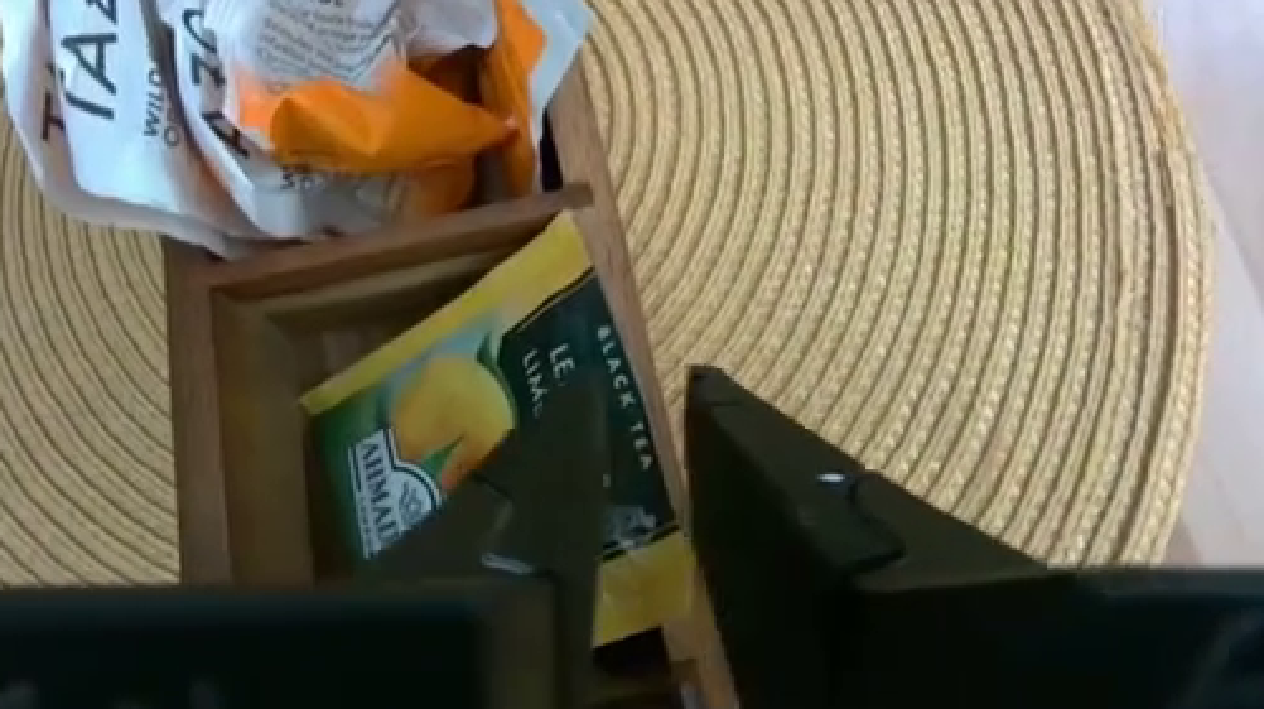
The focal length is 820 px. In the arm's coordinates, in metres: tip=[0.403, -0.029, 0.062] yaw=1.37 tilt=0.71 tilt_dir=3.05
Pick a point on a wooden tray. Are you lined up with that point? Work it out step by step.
Wooden tray: pixel (283, 314)
Where the gripper would land if lowered vertically: (661, 470)
Offset right in the picture ≈ -0.066 m
Offset up in the picture ≈ 0.022 m
Picture right, in the arm's axes = (cos(yaw), sin(yaw)) = (cos(1.37), sin(1.37)) = (0.199, 0.980)
Picture up, in the arm's axes = (-sin(yaw), cos(yaw)) = (-0.980, 0.199)
Move = offset right × picture right + offset up × picture up = -0.066 × (0.199, 0.980) + 0.022 × (-0.980, 0.199) = (-0.035, -0.060) m
Target = tip + move = (0.403, -0.029) + (-0.035, -0.060) = (0.368, -0.089) m
Distance to move = √((-0.035)² + (-0.060)²) = 0.069 m
Lined up (within 0.02 m)? 0.069 ≥ 0.02, so no
